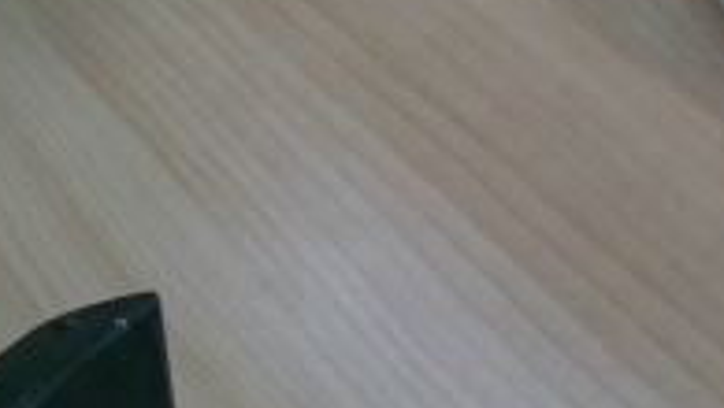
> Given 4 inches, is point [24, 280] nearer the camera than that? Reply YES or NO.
NO
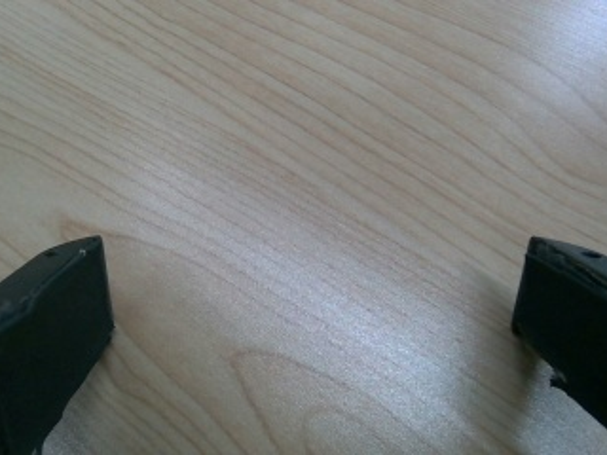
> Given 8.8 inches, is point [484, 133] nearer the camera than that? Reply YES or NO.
YES
